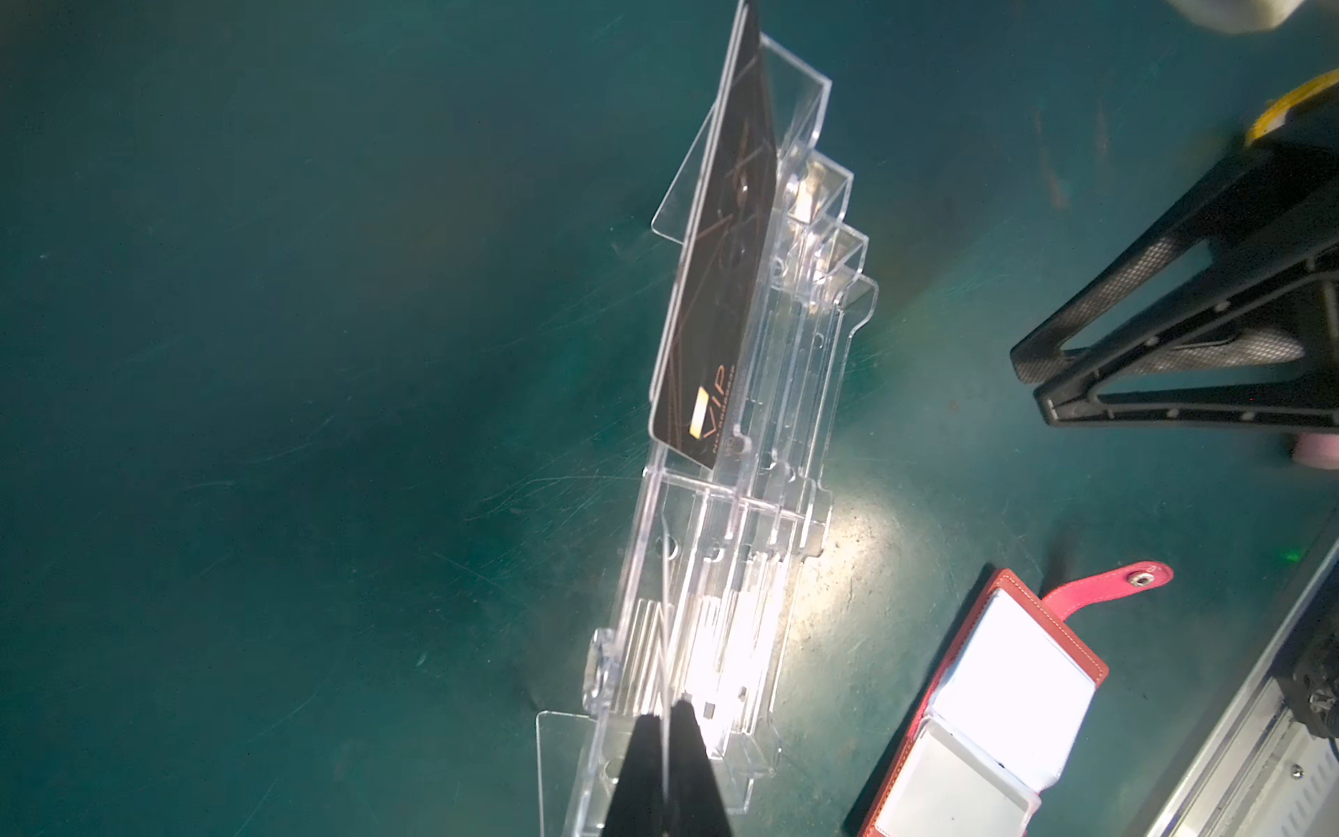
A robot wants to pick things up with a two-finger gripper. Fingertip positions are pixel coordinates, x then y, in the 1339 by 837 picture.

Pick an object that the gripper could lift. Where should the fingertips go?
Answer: [[1080, 548], [1129, 600]]

